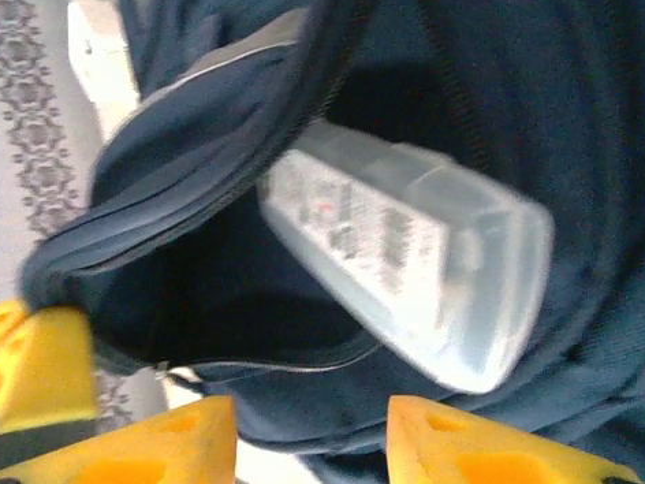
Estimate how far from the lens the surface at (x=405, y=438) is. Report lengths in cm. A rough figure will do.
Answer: 8 cm
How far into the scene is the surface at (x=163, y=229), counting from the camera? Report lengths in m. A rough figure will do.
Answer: 0.12 m
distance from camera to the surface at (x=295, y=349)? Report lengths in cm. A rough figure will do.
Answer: 20 cm
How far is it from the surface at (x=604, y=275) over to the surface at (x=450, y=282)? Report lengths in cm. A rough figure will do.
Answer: 4 cm
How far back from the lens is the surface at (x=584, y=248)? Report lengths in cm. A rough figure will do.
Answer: 12 cm
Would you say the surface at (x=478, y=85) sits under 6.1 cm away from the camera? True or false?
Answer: False
